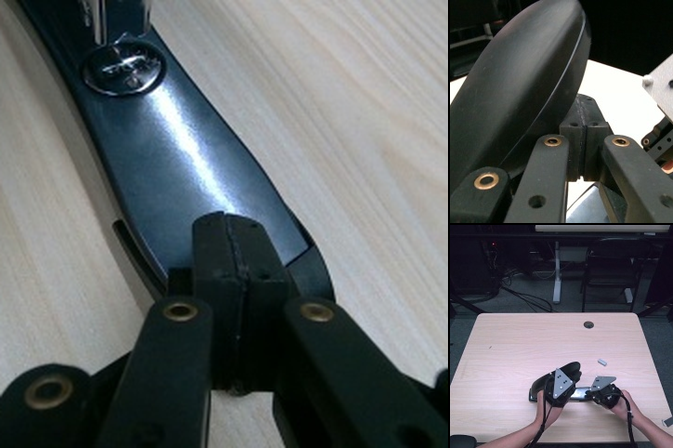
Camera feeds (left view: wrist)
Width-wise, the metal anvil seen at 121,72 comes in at 3 cm.
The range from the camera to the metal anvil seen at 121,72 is 14 cm.
